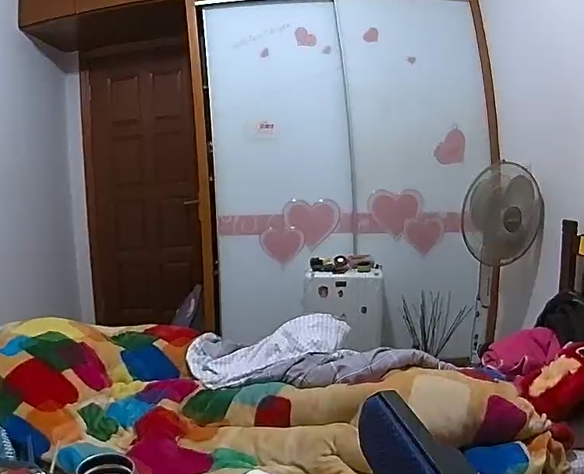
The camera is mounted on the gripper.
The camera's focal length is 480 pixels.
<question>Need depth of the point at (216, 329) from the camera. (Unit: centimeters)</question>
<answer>246.4</answer>
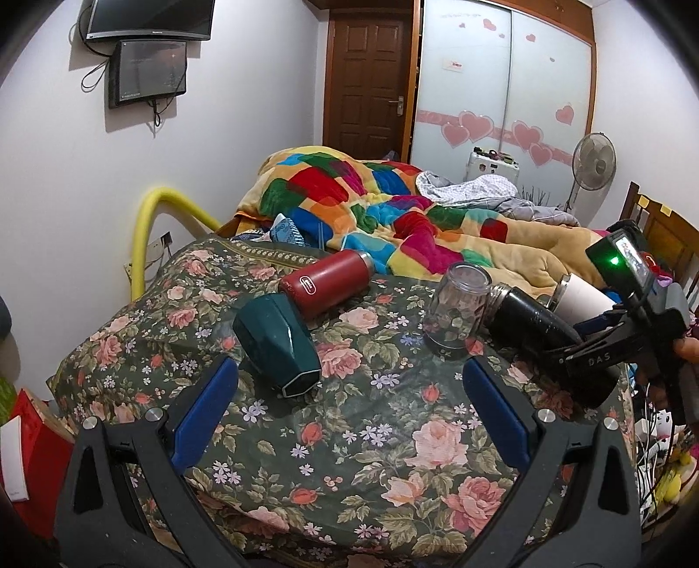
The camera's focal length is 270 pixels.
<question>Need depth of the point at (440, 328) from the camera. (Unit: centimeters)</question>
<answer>29.0</answer>
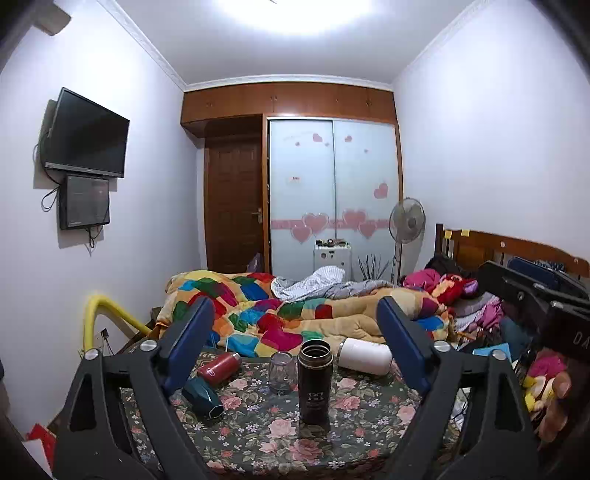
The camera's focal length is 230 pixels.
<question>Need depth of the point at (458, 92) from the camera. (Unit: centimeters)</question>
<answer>112.5</answer>
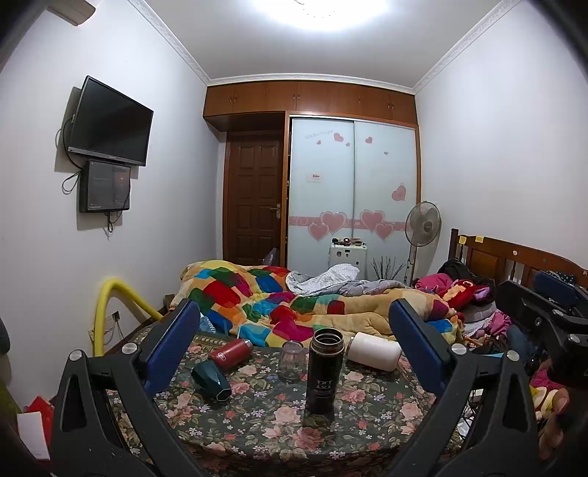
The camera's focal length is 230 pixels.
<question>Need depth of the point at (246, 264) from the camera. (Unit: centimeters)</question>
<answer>314.1</answer>
